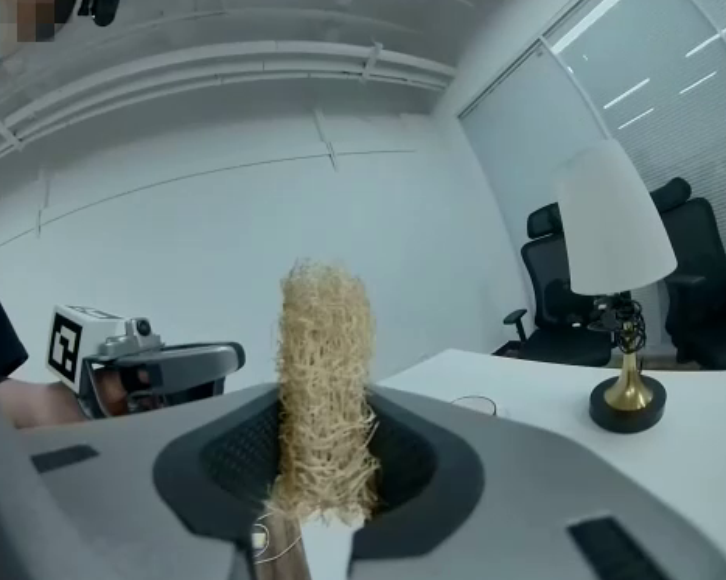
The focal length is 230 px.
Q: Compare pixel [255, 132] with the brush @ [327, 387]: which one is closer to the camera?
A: The brush @ [327, 387].
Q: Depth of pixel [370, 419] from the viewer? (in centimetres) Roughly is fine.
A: 9 cm.
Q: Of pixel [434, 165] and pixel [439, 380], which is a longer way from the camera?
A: Pixel [434, 165].
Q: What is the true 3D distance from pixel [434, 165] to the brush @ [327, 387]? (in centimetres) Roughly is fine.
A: 254 cm.
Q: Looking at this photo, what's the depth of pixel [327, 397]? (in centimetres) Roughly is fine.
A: 9 cm.
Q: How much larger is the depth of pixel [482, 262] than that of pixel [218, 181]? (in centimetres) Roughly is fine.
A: 81 cm.
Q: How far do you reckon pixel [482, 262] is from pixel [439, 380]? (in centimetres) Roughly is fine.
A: 191 cm.
